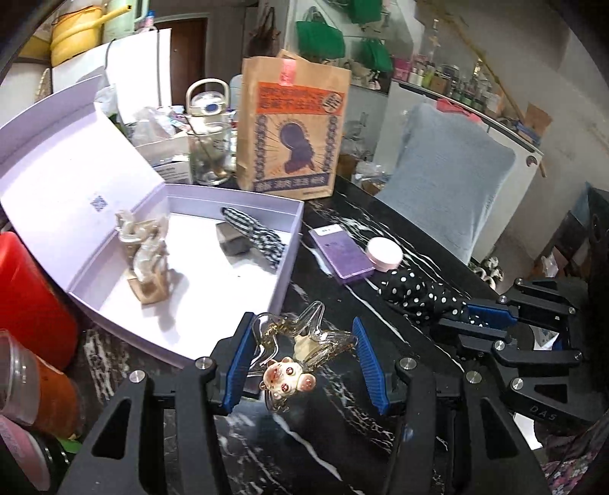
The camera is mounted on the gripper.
Give me the depth of the spot at pixel column 394, row 188.
A) 118.7 centimeters
B) 83.7 centimeters
B
The spot at pixel column 244, row 322 nearer to the lens than the spot at pixel column 141, row 310?
A) Yes
B) No
A
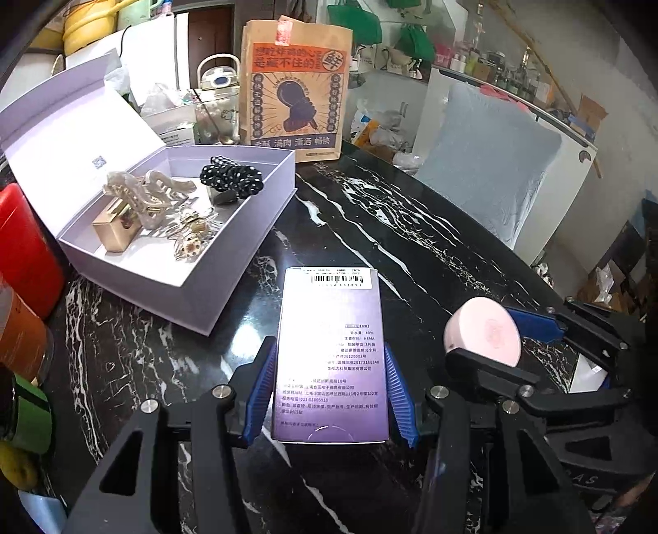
Give me the depth of the spot at pixel column 281, row 337.
A) 3.7 centimeters
B) 7.8 centimeters
C) 11.4 centimeters
D) 5.4 centimeters
C
The spot at pixel column 534, row 227 nearer to the lens than the spot at pixel column 452, row 392?
A) No
B) Yes
A
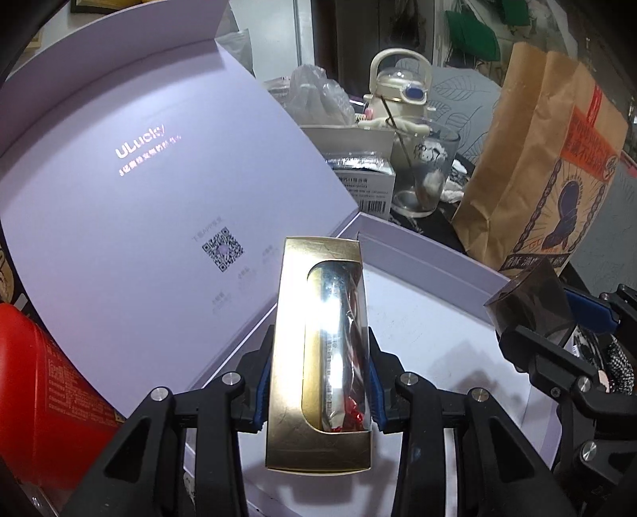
Give me the depth of the spot at pixel column 471, row 373.
A) 33.0 centimeters
B) 15.8 centimeters
C) 69.1 centimeters
D) 7.5 centimeters
B
The spot at pixel column 317, row 181 nearer to the lens than the spot at pixel column 285, row 465?
A) Yes
B) No
B
